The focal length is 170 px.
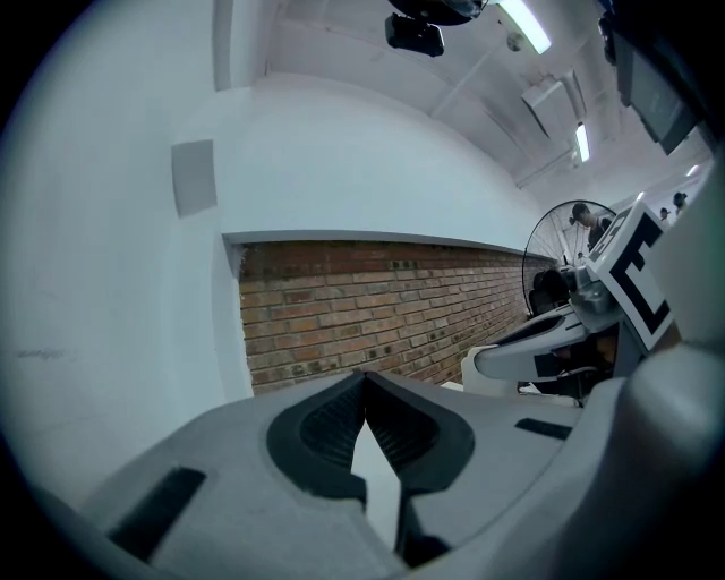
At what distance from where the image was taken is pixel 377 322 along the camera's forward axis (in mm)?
789

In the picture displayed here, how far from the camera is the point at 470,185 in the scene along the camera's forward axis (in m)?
1.277

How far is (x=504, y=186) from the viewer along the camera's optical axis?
1.891 metres

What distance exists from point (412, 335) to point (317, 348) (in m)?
0.477

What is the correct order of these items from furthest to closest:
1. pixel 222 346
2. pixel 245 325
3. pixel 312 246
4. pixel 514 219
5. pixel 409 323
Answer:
1. pixel 514 219
2. pixel 409 323
3. pixel 312 246
4. pixel 245 325
5. pixel 222 346

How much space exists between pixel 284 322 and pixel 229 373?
0.909 ft

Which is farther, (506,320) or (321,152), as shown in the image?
(506,320)

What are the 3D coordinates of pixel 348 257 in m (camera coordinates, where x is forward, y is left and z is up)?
(0.808, 0.073, 0.145)

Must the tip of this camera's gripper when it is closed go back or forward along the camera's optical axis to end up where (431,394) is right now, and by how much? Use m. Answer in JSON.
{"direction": "back", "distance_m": 0.037}

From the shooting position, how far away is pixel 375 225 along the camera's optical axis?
0.721 m

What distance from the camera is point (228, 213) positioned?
0.493 meters

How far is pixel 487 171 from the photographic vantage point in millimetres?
1699

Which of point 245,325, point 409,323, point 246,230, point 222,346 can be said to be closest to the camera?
point 222,346

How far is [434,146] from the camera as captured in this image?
1.216 m

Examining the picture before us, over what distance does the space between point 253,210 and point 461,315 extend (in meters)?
1.244

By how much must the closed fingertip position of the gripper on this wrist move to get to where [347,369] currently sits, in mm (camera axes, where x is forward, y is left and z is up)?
(576, 78, -298)

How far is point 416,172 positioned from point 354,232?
690 mm

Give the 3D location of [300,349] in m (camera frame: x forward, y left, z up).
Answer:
(0.638, 0.251, -0.247)

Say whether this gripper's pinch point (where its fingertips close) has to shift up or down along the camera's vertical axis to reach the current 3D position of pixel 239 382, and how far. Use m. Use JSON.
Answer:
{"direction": "down", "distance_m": 0.269}

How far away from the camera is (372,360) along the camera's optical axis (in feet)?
2.417

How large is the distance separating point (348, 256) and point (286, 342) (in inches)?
18.61

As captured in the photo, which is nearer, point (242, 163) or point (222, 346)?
point (222, 346)

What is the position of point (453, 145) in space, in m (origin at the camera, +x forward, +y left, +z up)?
(1.451, -1.008, 1.598)

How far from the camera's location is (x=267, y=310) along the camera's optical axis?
62.4 cm

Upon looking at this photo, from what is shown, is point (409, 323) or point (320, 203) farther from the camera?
point (409, 323)

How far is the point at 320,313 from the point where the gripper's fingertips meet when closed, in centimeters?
62.3

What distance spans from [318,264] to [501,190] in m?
2.534
